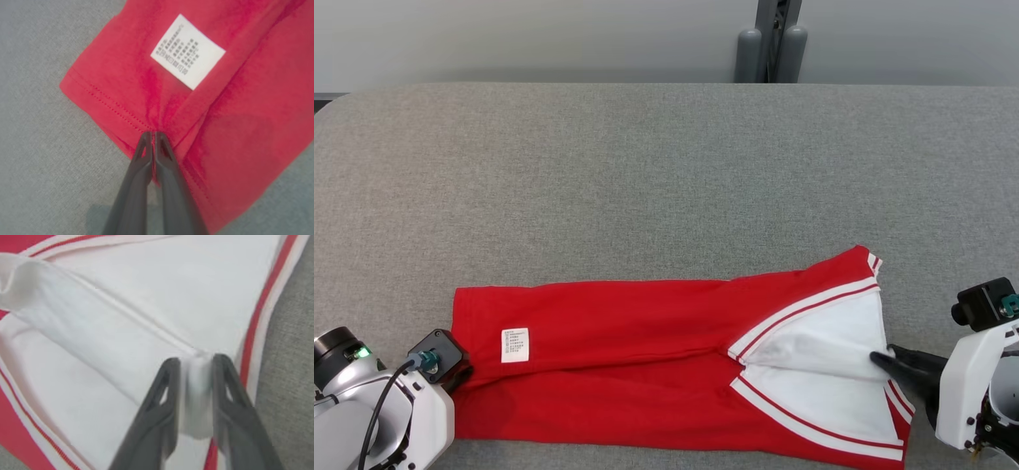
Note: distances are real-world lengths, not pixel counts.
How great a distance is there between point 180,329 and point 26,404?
0.084 meters

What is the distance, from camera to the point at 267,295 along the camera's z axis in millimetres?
112

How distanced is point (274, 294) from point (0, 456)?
0.162 m

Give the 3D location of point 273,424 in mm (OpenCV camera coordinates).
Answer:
(42, 27, 110)

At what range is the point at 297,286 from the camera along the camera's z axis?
10.9cm

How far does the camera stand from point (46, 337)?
0.506ft

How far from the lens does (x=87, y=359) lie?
137 millimetres

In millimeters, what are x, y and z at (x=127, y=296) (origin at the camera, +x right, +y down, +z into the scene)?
(-13, -25, 136)

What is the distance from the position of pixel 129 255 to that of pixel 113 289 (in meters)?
0.018

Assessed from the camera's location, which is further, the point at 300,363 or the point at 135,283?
the point at 135,283

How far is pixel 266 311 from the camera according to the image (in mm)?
112

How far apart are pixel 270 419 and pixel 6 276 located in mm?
132

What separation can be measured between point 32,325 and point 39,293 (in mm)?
18

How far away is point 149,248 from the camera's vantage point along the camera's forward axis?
0.442ft

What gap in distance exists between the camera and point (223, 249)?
12.0 centimetres

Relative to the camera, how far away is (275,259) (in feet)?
0.363

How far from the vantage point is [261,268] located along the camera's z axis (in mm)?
112

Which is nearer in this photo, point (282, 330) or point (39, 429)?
point (282, 330)

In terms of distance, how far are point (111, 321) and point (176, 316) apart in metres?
0.028

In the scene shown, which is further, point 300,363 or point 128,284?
point 128,284

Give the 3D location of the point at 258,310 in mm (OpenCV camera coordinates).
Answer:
(39, -16, 113)
